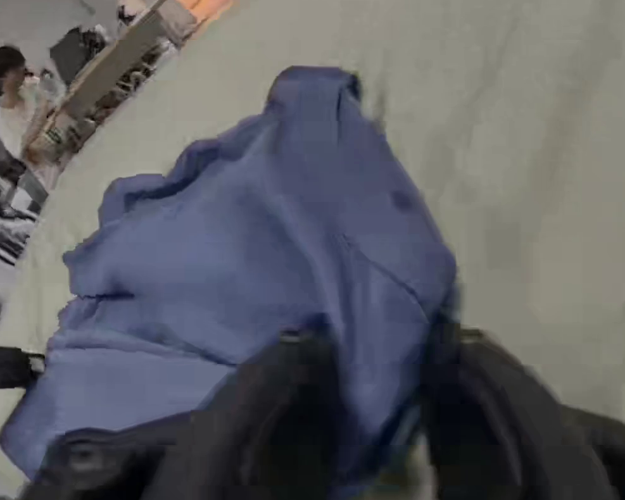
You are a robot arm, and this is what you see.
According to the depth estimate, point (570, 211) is 4 in from the camera.
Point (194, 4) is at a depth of 199 in.
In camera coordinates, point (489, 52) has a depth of 6 in.
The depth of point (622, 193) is 3 in.
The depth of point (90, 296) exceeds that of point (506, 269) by 4 in.
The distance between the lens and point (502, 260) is 4 in.
